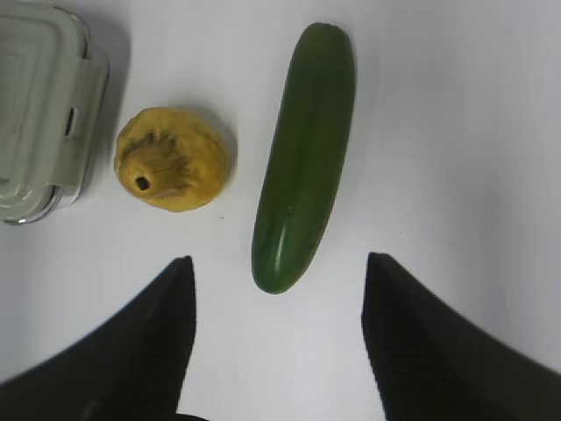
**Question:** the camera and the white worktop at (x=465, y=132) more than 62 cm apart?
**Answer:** no

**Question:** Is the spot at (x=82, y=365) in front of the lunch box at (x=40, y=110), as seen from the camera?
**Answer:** yes

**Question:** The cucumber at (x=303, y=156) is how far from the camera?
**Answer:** about 26 cm

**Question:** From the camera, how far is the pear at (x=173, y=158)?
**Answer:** about 25 cm

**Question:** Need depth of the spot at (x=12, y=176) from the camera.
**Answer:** about 28 cm

